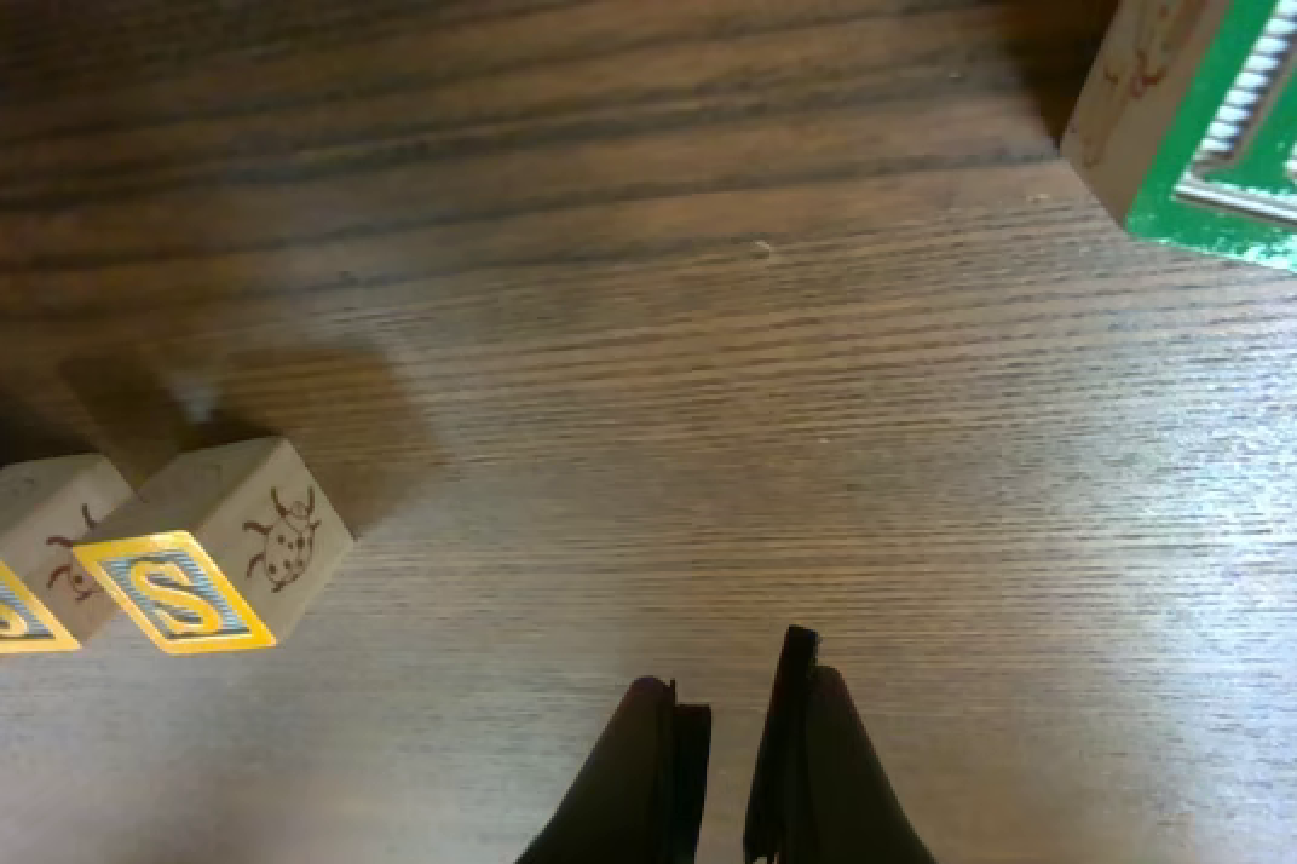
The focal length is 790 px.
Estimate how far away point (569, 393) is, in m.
0.145
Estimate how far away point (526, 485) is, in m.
0.159
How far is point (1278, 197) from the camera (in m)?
0.079
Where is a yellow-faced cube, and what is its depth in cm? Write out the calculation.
Position in the image: (216, 553)
Edges: (141, 627), (308, 477)
Size in the image = sqrt((308 - 141)**2 + (627 - 477)**2) = 224 px
Real size ~ 4.3 cm
Distance from the camera = focal length * real size / size in the image = 790 * 4.3 / 224 = 15.2 cm
